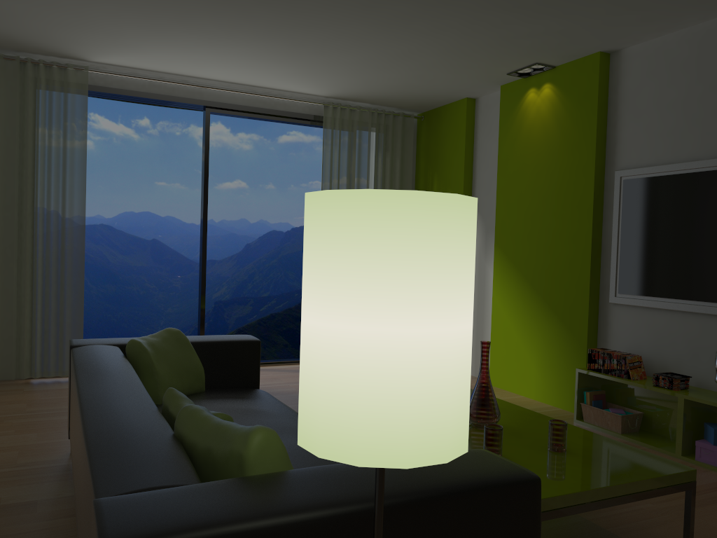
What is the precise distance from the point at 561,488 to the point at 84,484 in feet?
5.07

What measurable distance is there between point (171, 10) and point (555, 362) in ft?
12.1

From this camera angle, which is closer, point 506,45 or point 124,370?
point 124,370

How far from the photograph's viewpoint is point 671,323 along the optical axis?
4.00 metres

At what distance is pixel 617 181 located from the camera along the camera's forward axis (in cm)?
437

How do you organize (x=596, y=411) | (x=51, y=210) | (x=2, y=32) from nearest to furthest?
1. (x=596, y=411)
2. (x=2, y=32)
3. (x=51, y=210)

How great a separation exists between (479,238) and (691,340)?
228 centimetres

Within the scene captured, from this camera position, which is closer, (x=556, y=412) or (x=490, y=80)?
(x=556, y=412)

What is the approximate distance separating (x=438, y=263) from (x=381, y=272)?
0.09 m

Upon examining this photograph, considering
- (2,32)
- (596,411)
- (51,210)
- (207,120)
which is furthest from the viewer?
(207,120)

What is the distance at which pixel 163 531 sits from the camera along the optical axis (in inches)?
45.0

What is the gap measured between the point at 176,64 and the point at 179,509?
4584 mm

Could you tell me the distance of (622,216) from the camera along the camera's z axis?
14.2 feet

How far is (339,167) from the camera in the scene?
243 inches

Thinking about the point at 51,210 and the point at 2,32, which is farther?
the point at 51,210

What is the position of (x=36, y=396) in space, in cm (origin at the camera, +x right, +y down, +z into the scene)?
(-238, 94, 459)

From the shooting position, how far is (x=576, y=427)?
2958 mm

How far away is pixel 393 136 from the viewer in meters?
6.42

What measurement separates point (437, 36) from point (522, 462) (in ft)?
9.77

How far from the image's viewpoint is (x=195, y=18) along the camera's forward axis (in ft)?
13.3

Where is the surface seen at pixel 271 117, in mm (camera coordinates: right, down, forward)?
(-843, -1466, 6004)

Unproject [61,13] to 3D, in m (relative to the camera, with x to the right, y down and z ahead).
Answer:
(-1.94, -1.67, 4.06)

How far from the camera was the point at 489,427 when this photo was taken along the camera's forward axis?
254 centimetres
